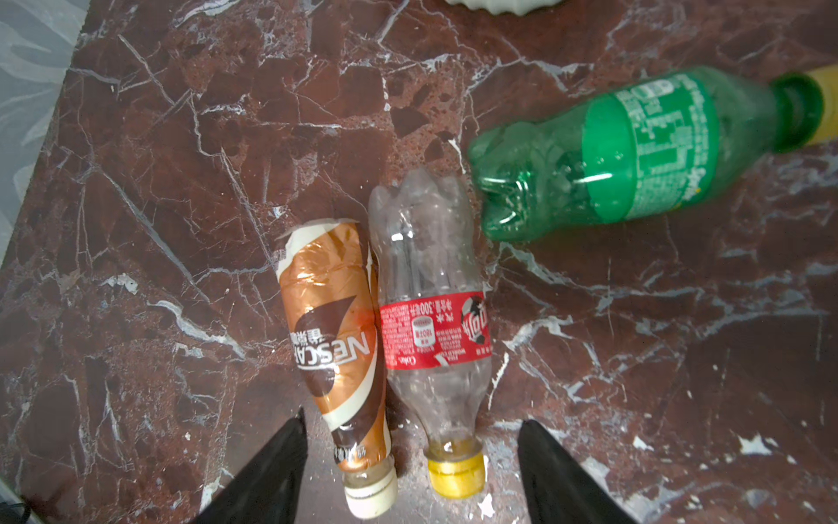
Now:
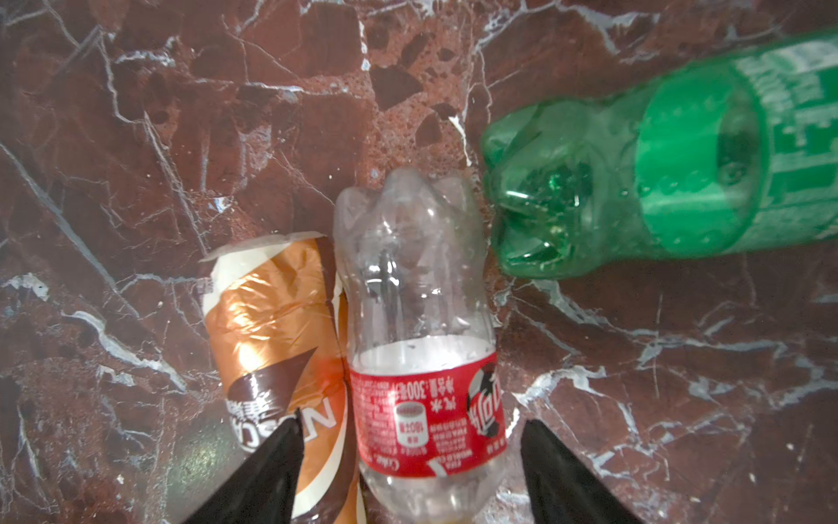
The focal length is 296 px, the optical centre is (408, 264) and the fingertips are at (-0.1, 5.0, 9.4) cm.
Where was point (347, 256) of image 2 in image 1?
[378, 228]
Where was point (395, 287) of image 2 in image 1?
[411, 245]
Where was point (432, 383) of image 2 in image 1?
[437, 303]
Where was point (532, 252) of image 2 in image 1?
[504, 219]
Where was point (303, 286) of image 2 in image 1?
[347, 252]
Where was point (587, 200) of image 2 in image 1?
[536, 181]
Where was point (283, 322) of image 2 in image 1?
[334, 275]
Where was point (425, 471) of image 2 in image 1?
[433, 362]
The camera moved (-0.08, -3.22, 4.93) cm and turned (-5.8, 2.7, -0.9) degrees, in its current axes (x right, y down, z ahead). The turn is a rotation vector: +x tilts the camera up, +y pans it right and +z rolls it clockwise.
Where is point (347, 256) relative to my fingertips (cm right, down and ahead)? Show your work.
In image 1: (378, 228)
Lens distortion: small
Corrected for the turn = (378, 228) rotated by (5.8, -2.7, 0.9) degrees = (364, 196)
Shift in y = 196 - 256 = -60 px
Pixels from centre = 196 - 264 = -68 px
Depth = (focal length * move down - pixels from centre * move ahead) / shift = (296 * (-3.22) - (-68) * 4.93) / (-60) = (-953.12 - (-335.24)) / (-60) = -617.88 / (-60) = 10.3 cm
Right of the camera = (x - centre x) * depth / focal length = (347 - 408) * 10.3 / 296 = -2.1 cm
Down from the camera = (y - centre y) * depth / focal length = (256 - 264) * 10.3 / 296 = -0.3 cm
Offset = (right, down, depth) - fingertips = (-2.1, -0.3, 10.3) - (-0.1, 5.0, 9.4) = (-2.0, -5.3, 0.9) cm
Would closing now pinch that exact spot? no
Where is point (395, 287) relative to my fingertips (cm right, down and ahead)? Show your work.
In image 1: (411, 245)
Lens distortion: small
Corrected for the turn = (411, 245) rotated by (5.8, -2.7, 0.9) degrees = (398, 215)
Shift in y = 215 - 287 = -72 px
Pixels from centre = 215 - 264 = -49 px
Depth = (focal length * move down - pixels from centre * move ahead) / shift = (296 * (-3.22) - (-49) * 4.93) / (-72) = (-953.12 - (-241.57)) / (-72) = -711.55 / (-72) = 9.9 cm
Right of the camera = (x - centre x) * depth / focal length = (395 - 408) * 9.9 / 296 = -0.4 cm
Down from the camera = (y - centre y) * depth / focal length = (287 - 264) * 9.9 / 296 = 0.8 cm
Offset = (right, down, depth) - fingertips = (-0.4, 0.8, 9.9) - (-0.1, 5.0, 9.4) = (-0.3, -4.2, 0.5) cm
Would closing now pinch that exact spot? no
